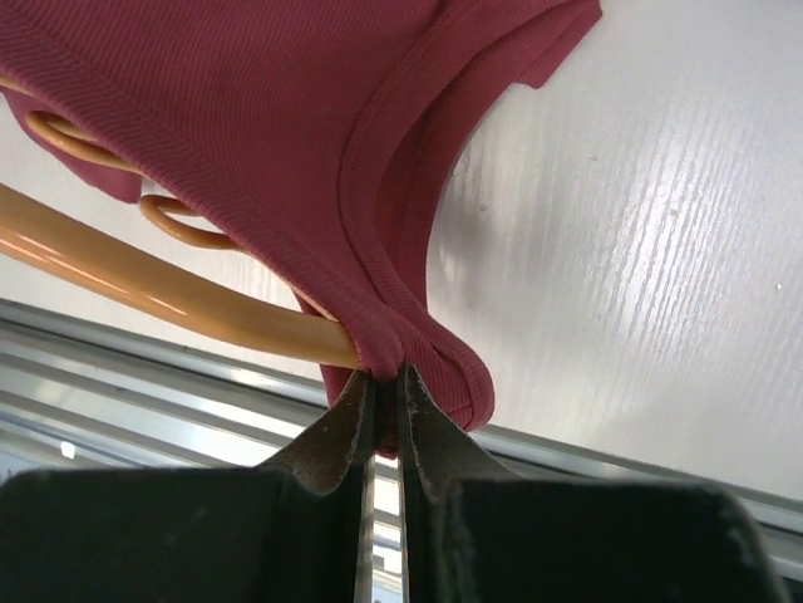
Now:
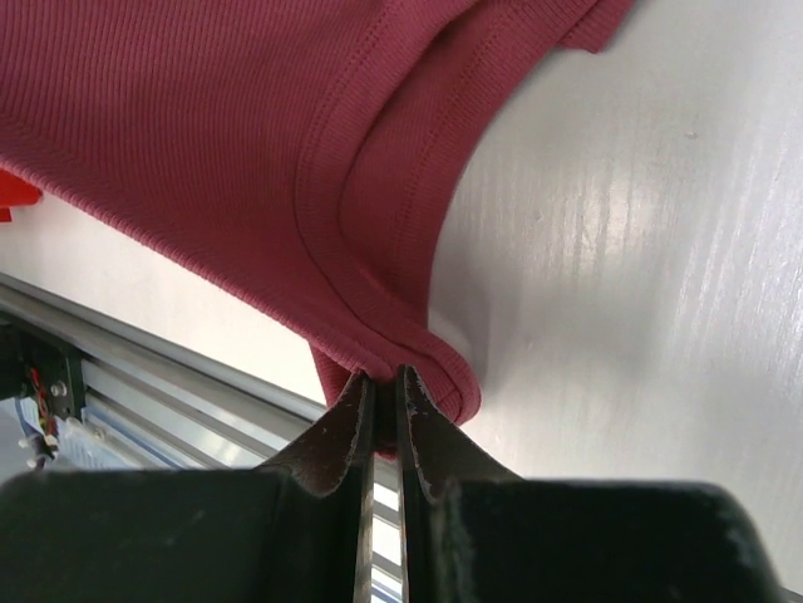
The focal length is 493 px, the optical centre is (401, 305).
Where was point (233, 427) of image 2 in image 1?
[168, 400]
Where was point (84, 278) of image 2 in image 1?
out of view
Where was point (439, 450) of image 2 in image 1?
on the gripper
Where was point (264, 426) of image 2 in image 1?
[206, 395]
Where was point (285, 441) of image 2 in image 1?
[231, 407]
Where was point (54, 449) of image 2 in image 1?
out of view
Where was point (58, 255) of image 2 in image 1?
out of view
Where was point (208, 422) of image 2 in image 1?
[135, 398]
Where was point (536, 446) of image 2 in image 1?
hidden
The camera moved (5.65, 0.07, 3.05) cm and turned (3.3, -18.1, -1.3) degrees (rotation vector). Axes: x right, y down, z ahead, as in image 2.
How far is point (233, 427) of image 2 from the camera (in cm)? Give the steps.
Same point in image 1: (168, 400)
Lens distortion: small
Without the rotation = (168, 400) rotated by (-3.3, 18.1, 1.3) degrees = (335, 417)
Parallax in x = 335 - 233 = 102 px
Pixels from centre = 335 - 401 = -66 px
Depth = (focal length * move right - pixels from centre * move ahead) / parallax = (493 * 5.65 - (-66) * 3.05) / 102 = (2785.45 - (-201.3)) / 102 = 2986.75 / 102 = 29.3 cm
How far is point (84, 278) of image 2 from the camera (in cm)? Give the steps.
Same point in image 1: out of view, so can't triangulate
Depth ~ 36.7 cm
